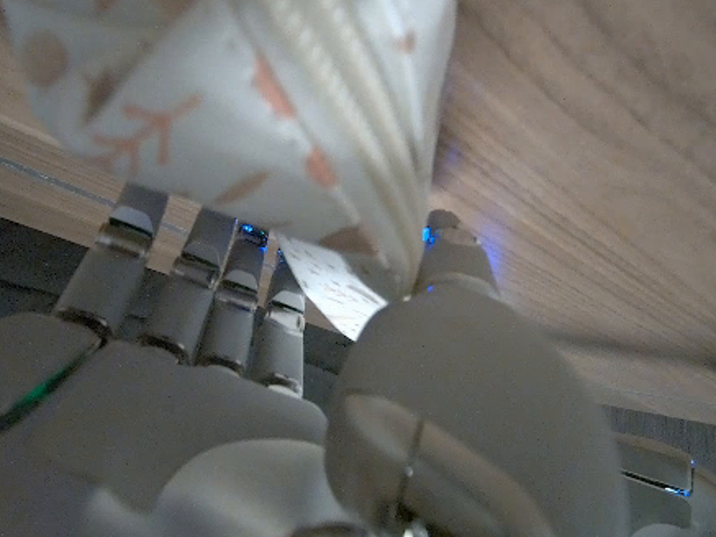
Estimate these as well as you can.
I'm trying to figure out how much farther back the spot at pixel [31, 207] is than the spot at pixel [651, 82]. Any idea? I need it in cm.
21.5 centimeters
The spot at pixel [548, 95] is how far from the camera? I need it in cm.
10.1 centimeters
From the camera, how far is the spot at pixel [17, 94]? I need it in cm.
13.4 centimeters
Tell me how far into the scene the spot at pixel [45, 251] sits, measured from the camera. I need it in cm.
46.9 centimeters
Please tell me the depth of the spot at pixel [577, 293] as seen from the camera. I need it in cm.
23.2 centimeters
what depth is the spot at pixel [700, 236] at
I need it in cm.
15.2 centimeters
